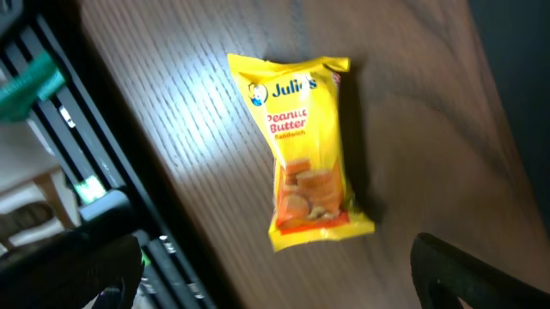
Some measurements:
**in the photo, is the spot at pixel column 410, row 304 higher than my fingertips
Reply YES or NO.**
NO.

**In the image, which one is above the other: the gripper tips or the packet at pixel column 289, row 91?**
The packet at pixel column 289, row 91.

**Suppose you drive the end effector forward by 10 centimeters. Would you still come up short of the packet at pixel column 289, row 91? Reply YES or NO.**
NO.

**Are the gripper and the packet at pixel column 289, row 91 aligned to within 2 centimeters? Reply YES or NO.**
NO.

